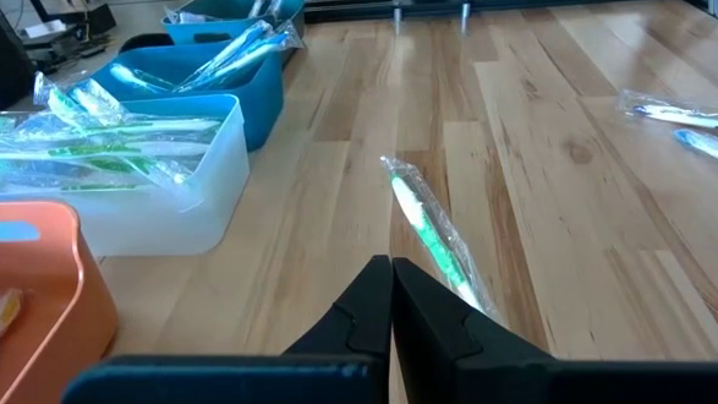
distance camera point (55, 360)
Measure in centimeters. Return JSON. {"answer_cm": 18.3}
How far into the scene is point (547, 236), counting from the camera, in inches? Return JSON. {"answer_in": 10.7}
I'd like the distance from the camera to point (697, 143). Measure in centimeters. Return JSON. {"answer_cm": 32.5}
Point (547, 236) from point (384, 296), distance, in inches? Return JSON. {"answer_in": 9.0}
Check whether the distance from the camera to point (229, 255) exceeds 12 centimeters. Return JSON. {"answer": true}
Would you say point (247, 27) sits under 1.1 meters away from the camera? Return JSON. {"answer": true}
